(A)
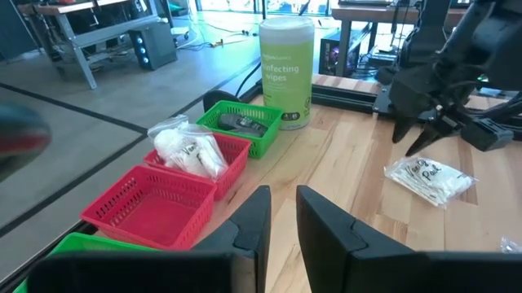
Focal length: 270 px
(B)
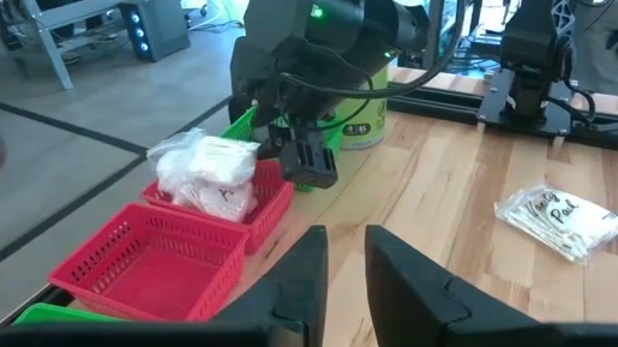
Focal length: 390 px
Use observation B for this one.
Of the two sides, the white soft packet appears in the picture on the right.
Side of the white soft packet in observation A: right.
